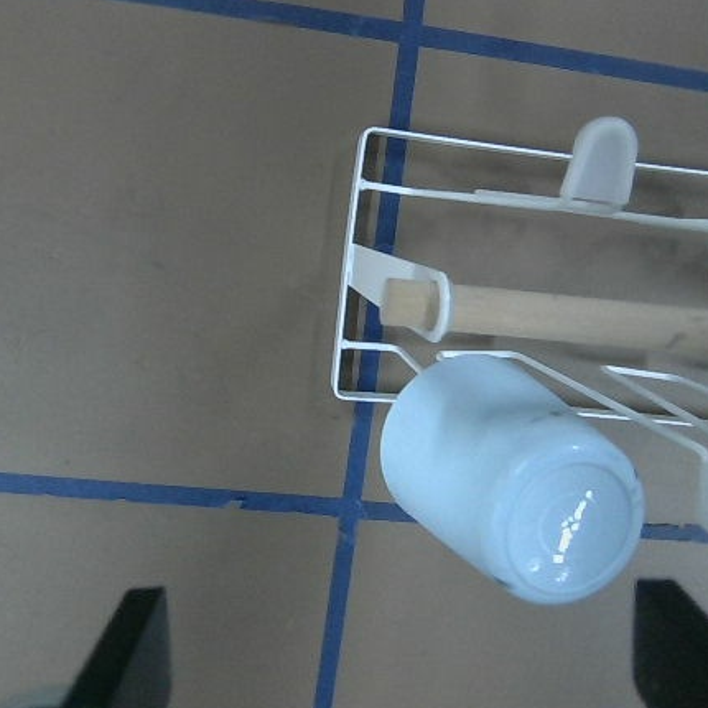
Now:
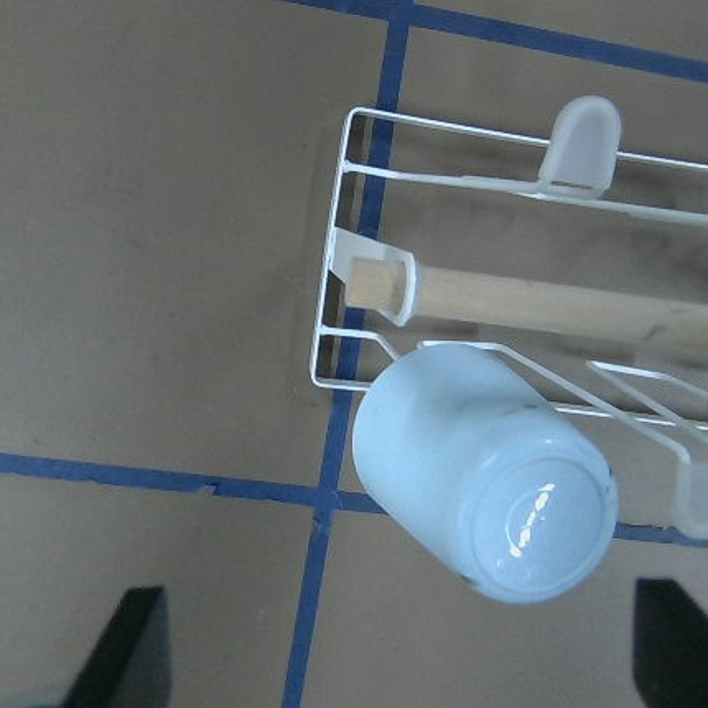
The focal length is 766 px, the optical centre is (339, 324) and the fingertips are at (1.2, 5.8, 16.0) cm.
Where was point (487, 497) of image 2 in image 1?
[519, 503]
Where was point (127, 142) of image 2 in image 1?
[149, 168]
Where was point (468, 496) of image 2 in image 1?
[501, 502]
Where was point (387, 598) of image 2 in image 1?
[412, 605]
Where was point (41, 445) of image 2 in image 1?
[71, 466]
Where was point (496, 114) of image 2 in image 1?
[506, 129]
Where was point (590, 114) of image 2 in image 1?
[608, 134]
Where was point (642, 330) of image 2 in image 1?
[665, 338]
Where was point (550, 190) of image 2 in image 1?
[569, 205]
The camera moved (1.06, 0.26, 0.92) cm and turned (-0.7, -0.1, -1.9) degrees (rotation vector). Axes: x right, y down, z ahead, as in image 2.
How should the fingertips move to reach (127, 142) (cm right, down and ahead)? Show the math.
Same point in image 1: (149, 168)
Lens distortion: small
With the camera's turn undone = (149, 168) rotated by (0.7, 0.1, 1.9) degrees = (155, 152)
Parallax in x = 155 − 127 = 28 px
Pixels from centre = 155 − 339 = -184 px
Depth = (focal length × move right − pixels from centre × move ahead) ÷ parallax = (766 × 1.06 − (-184) × 0.92) ÷ 28 = (811.96 − (-169.28)) ÷ 28 = 981.24 ÷ 28 = 35.0 cm
Right of the camera = (x − centre x) × depth ÷ focal length = (127 − 339) × 35.0 ÷ 766 = -9.7 cm
Down from the camera = (y − centre y) × depth ÷ focal length = (142 − 324) × 35.0 ÷ 766 = -8.3 cm
From the fingertips = (right, down, depth) − fingertips = (-9.7, -8.3, 35.0) − (1.2, 5.8, 16.0) = (-10.9, -14.1, 19.0) cm
Would the fingertips close on that exact spot? no
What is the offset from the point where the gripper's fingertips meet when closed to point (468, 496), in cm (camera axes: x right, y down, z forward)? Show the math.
Same point in image 1: (501, 502)
Lens distortion: small
With the camera's turn undone = (501, 502) rotated by (0.7, 0.1, 1.9) degrees = (496, 498)
Parallax in x = 496 − 468 = 28 px
Pixels from centre = 496 − 339 = 157 px
Depth = (focal length × move right − pixels from centre × move ahead) ÷ parallax = (766 × 1.06 − 157 × 0.92) ÷ 28 = (811.96 − 144.44) ÷ 28 = 667.52 ÷ 28 = 23.8 cm
Right of the camera = (x − centre x) × depth ÷ focal length = (468 − 339) × 23.8 ÷ 766 = 4.0 cm
Down from the camera = (y − centre y) × depth ÷ focal length = (496 − 324) × 23.8 ÷ 766 = 5.3 cm
From the fingertips = (right, down, depth) − fingertips = (4.0, 5.3, 23.8) − (1.2, 5.8, 16.0) = (2.8, -0.5, 7.8) cm
Would the fingertips close on that exact spot? no
